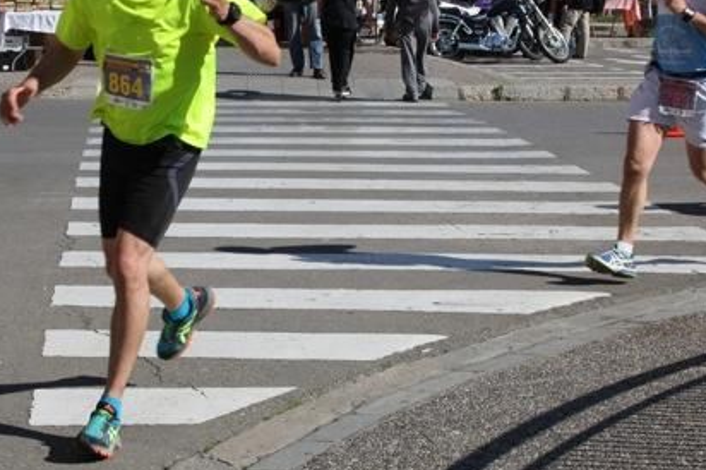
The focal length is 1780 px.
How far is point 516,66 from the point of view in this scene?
27.8 metres

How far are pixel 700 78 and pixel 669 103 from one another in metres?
0.22

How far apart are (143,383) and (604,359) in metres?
2.02

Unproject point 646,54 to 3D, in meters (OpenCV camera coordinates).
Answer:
(5.32, -3.28, 32.56)

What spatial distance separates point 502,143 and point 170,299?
10.4m

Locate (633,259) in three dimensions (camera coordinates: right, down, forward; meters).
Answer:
(1.59, 0.14, 10.22)

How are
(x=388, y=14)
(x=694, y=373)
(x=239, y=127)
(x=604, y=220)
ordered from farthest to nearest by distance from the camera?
(x=388, y=14), (x=239, y=127), (x=604, y=220), (x=694, y=373)

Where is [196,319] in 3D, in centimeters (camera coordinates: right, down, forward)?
(-63, 34, 716)

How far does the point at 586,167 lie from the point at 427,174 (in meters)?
1.53

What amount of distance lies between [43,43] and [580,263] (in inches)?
635

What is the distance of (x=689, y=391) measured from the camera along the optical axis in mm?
7203

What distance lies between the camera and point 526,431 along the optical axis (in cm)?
659

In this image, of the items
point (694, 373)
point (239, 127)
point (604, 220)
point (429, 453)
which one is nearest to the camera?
point (429, 453)

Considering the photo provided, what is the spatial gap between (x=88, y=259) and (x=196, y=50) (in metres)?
4.13

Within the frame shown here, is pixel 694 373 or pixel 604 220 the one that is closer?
pixel 694 373

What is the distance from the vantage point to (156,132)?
6.41 meters

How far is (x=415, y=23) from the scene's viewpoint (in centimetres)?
2122

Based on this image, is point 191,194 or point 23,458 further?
point 191,194

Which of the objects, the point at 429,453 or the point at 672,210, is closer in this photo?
the point at 429,453

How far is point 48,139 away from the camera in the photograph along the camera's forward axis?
1695 cm

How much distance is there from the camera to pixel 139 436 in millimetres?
6723

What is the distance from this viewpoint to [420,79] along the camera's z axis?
21.7 meters

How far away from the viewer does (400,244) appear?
1107cm
